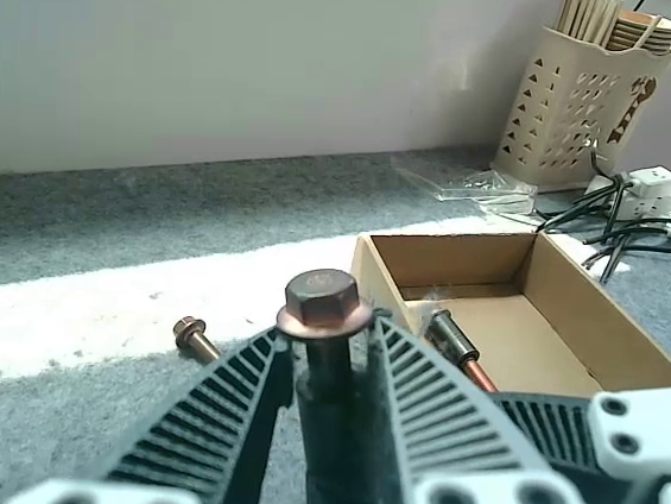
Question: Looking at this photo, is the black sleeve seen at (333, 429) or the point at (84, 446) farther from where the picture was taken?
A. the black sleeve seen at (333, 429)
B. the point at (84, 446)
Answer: B

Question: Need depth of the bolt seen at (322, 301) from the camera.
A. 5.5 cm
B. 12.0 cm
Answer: B

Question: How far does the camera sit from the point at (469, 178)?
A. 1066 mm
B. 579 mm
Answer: B

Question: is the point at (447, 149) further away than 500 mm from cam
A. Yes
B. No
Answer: A

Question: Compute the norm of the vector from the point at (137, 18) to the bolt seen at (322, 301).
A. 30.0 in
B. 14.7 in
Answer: B

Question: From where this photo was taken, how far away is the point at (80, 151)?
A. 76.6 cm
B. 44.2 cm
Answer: B

